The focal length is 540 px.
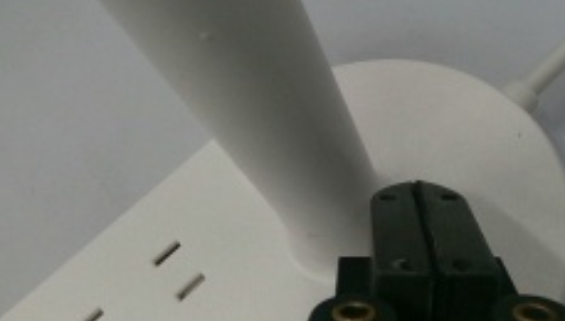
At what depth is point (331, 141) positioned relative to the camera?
0.089 metres

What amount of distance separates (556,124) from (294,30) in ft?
0.362

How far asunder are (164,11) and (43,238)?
6.39 inches

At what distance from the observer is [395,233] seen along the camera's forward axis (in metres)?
0.081

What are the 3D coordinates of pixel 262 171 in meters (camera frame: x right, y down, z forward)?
(-0.003, 0.002, 0.092)

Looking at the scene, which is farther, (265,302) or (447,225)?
(265,302)

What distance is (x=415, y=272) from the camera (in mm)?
70

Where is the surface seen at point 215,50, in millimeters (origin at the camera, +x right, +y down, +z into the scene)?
(-8, -14, 69)

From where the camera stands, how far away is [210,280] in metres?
0.129

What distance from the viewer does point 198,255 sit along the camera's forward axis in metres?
0.134

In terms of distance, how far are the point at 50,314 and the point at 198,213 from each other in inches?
1.74

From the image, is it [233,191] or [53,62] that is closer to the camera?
[233,191]

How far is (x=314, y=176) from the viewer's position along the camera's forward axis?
0.304 ft

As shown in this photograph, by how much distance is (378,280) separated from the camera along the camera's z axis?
0.072m

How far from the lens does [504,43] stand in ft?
0.566

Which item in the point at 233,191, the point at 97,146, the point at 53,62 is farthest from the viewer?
the point at 53,62

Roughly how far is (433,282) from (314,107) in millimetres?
31

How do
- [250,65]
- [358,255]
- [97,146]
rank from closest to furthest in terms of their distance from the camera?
[250,65]
[358,255]
[97,146]

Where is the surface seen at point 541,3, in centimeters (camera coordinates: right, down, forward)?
(8.9, -5.4, 17.6)

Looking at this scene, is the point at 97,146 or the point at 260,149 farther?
the point at 97,146

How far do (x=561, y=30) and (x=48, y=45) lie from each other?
22.7 centimetres

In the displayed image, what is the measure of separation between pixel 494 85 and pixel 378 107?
5.1 centimetres

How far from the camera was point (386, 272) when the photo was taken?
0.234 ft
